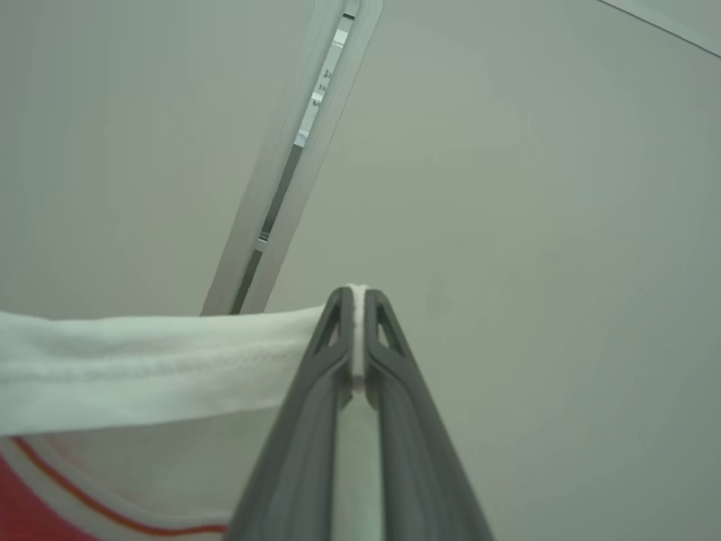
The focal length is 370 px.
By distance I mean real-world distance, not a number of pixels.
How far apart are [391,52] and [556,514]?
71.1 centimetres

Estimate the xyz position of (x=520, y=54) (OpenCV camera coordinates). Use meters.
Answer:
(0.216, -0.294, 0.507)

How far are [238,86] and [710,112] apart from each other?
0.654m

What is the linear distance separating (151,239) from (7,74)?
340 millimetres

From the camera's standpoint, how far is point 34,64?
516 millimetres

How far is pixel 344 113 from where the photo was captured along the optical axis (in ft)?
1.704

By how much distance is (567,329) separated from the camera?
1.757ft

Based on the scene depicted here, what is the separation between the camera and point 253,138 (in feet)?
1.739

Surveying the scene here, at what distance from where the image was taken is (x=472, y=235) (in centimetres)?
52.8

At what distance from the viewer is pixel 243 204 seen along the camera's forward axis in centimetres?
53.4

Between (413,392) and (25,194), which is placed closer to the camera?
(413,392)

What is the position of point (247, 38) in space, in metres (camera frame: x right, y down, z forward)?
(-0.164, -0.336, 0.524)

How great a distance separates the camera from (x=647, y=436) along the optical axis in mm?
546

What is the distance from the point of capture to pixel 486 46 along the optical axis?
50.8cm

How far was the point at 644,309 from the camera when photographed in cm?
53.1

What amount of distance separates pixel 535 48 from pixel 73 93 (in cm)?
66.4

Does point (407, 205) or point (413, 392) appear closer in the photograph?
point (413, 392)

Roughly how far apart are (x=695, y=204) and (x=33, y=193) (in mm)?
950

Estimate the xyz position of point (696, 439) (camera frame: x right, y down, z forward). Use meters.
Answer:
(0.493, 0.248, 0.545)

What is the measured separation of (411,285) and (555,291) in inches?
7.92
